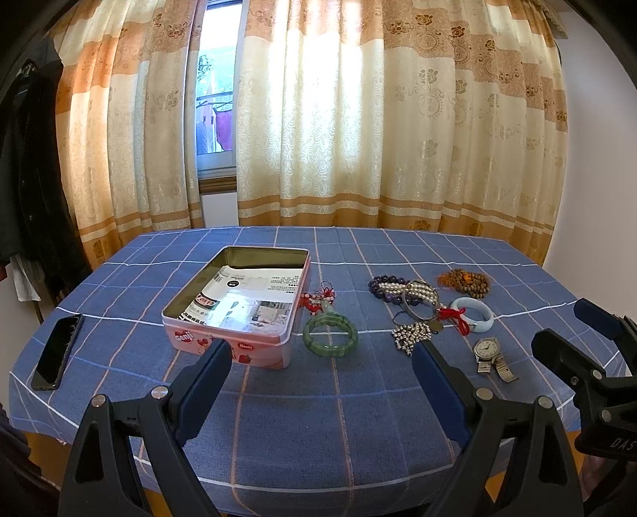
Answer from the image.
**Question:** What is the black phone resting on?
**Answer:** The cloth-covered table

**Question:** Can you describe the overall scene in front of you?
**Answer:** A table covered with a blue checked cloth stands in front of a curtained window. On it are a phone, an open pink tin with printed paper inside, and a collection of bracelets, beads and a watch. Black robot arms or grippers reach in from the lower edges of the view.

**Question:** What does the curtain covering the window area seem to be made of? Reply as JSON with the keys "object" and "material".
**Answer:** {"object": "curtain", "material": "fabric"}

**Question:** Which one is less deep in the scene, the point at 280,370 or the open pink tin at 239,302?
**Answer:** the point at 280,370

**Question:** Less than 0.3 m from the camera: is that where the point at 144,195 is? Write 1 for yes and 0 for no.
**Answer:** 0

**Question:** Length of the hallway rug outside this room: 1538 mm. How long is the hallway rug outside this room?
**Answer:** 1538 mm

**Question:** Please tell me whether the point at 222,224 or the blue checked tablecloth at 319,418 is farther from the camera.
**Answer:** the point at 222,224

